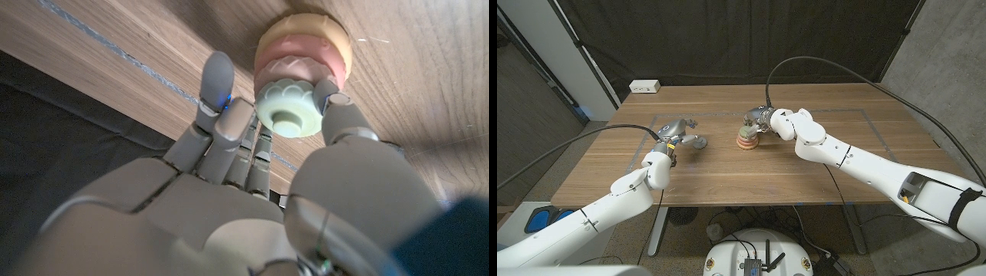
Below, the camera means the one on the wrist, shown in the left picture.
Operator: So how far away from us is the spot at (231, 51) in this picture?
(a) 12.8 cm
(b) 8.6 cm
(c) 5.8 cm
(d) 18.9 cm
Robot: d
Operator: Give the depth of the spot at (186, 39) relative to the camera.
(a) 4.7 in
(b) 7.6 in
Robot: b
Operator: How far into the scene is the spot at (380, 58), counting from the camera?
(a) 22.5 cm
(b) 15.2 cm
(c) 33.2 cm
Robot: b
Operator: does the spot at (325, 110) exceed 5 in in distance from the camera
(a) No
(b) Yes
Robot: a
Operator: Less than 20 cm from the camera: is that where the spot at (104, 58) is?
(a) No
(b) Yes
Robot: a
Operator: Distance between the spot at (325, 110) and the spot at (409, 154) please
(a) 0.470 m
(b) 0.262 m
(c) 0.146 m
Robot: b
